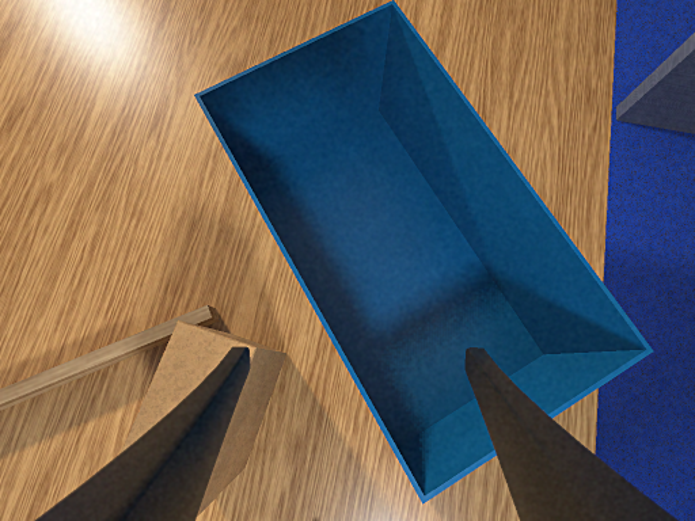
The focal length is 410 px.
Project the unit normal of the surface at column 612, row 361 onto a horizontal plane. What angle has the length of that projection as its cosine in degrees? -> 0
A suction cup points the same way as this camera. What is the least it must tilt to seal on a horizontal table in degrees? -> 14
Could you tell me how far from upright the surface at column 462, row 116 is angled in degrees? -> 0
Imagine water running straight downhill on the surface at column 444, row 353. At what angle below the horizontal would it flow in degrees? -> 0
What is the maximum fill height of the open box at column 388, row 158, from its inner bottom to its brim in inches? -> 5
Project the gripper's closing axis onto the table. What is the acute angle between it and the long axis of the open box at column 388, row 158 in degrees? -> 60
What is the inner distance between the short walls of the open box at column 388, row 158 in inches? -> 11
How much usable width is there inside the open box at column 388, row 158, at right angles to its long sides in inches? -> 6
